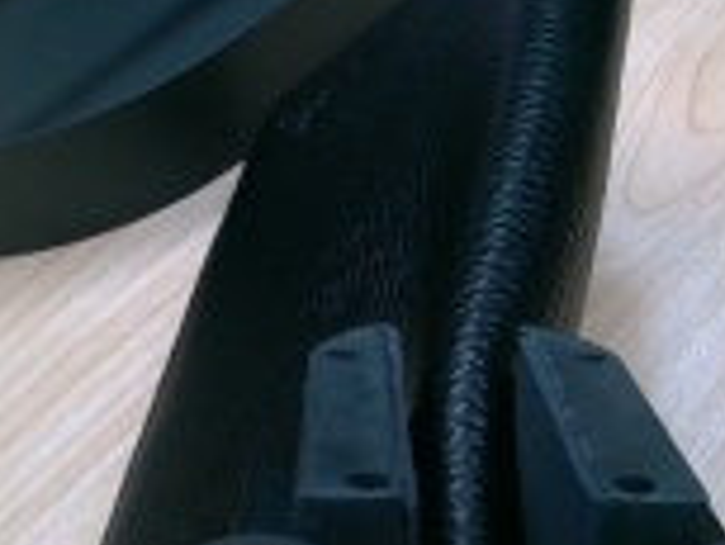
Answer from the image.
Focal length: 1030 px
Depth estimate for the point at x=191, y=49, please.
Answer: 306 mm
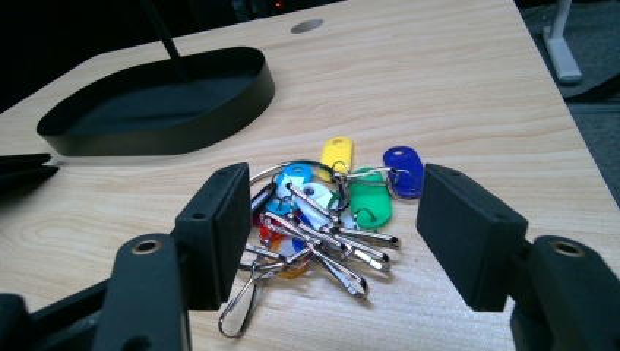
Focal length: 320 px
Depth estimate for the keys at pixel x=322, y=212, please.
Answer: 168 mm
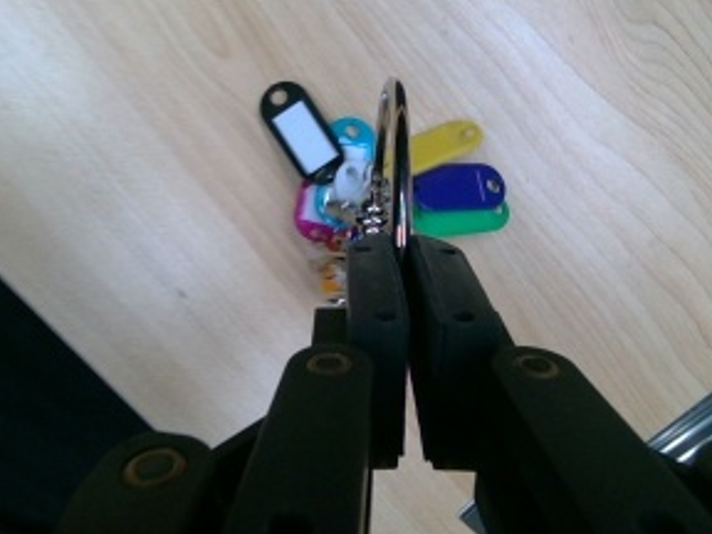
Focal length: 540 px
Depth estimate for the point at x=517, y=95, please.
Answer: 236 mm
